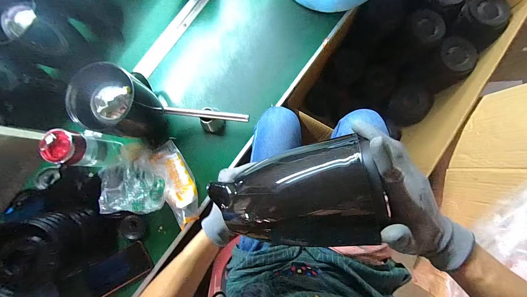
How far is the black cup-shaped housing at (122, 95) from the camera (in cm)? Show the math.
Endpoints: (65, 97), (167, 119)
Real span ≈ 22.7 cm
Span in the image = √((167 − 65)² + (119 − 97)²) = 104 px
Focal length ≈ 230 px
Distance = focal length × real span / span in the image = 230 × 22.7 / 104 = 50.2 cm
